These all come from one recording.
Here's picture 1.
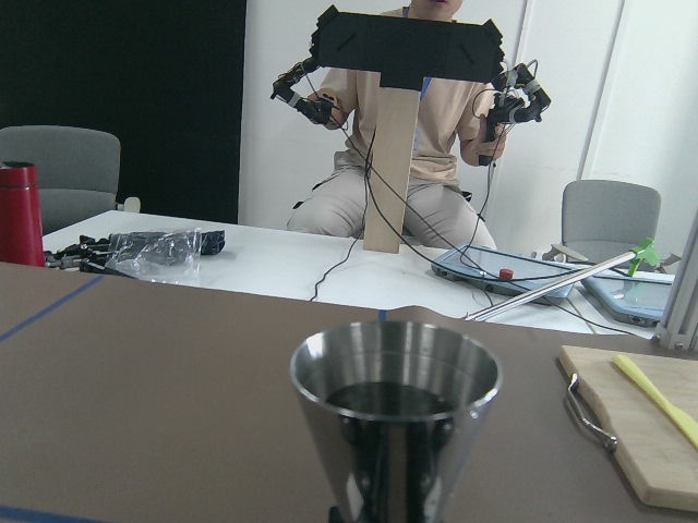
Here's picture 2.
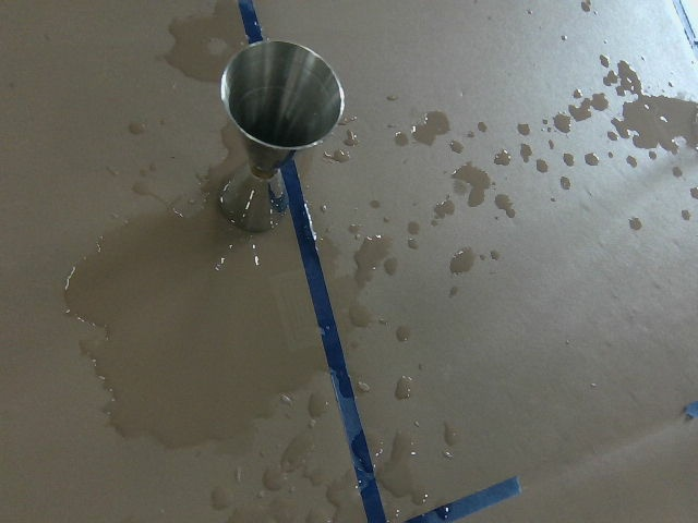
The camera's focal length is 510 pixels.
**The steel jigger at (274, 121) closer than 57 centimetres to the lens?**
yes

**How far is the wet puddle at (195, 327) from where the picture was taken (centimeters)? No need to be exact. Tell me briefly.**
I'd say 28 centimetres.

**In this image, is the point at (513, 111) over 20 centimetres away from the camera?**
yes

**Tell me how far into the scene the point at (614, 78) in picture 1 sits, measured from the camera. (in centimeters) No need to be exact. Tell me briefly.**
234 centimetres, roughly.

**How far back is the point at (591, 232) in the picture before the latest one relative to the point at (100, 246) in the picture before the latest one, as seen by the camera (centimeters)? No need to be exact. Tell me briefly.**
Something like 113 centimetres.

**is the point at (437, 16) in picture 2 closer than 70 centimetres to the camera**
yes

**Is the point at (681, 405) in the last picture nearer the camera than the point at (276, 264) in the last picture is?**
no

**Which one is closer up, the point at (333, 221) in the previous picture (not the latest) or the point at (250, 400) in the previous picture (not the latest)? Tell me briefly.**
The point at (250, 400) in the previous picture (not the latest) is the nearer one.

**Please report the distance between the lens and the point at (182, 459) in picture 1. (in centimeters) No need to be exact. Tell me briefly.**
I'd say 39 centimetres.

